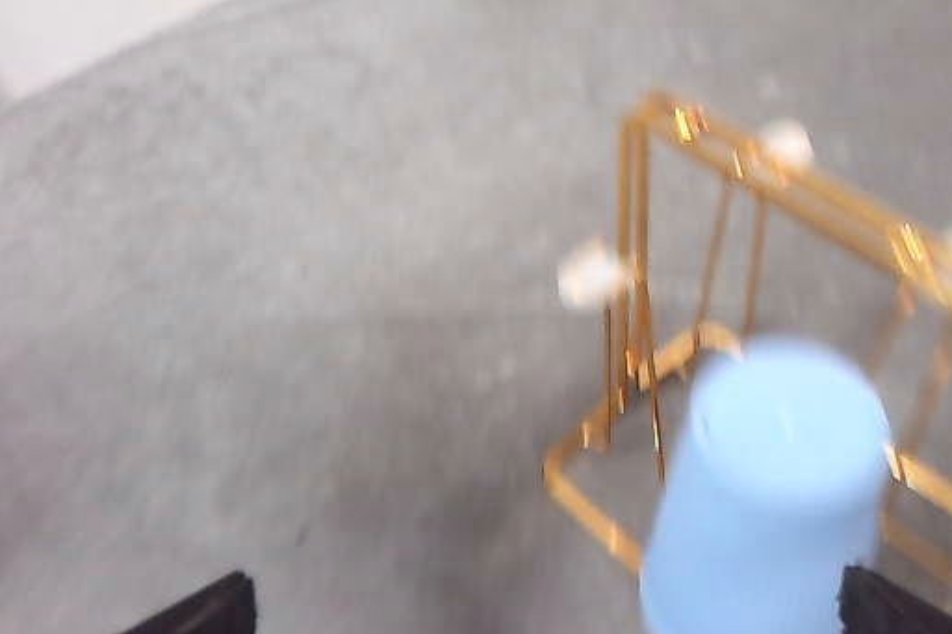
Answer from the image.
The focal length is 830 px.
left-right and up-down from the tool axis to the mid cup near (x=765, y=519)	Right: 61 millimeters, down: 47 millimeters.
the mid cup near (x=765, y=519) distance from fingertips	131 millimeters.
